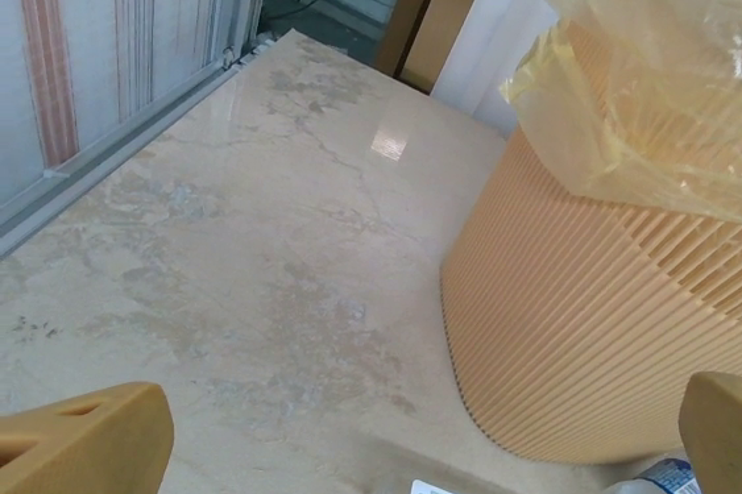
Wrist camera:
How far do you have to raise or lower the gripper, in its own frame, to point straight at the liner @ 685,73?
3.6 cm up

